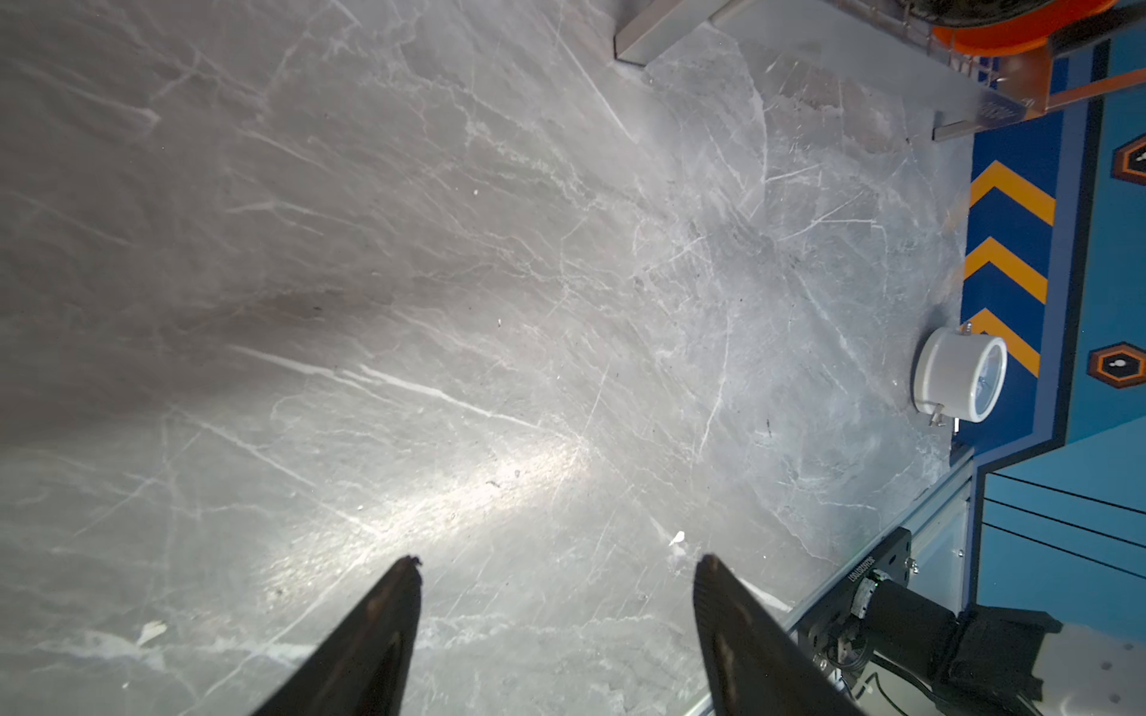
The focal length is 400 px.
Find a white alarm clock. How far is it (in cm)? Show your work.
Position in the image: (961, 375)
Edges: (948, 418), (968, 332)
Apparent size = sqrt((968 - 948)^2 + (418 - 332)^2) = 88 px
Physical size: about 8.2 cm
Depth = focal length * physical size / apparent size = 400 * 8.2 / 88 = 37.3 cm
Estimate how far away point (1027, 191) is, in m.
0.462
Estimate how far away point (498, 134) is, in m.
0.171
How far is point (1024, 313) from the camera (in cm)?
48.2
